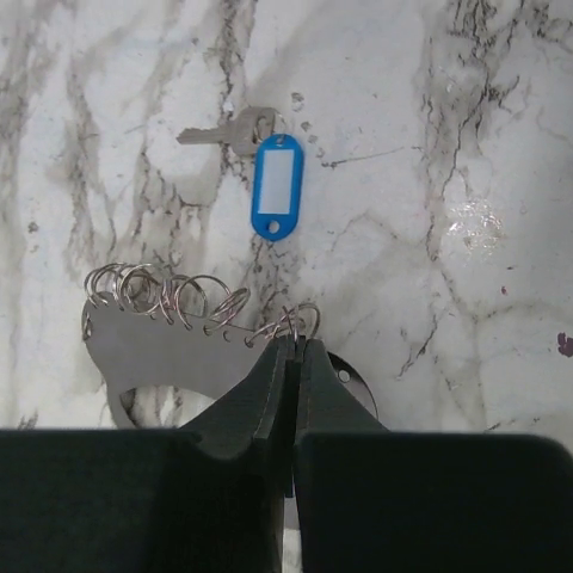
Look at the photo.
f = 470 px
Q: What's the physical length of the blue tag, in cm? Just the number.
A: 5.0
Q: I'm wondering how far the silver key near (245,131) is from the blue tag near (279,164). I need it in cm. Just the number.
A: 2.7
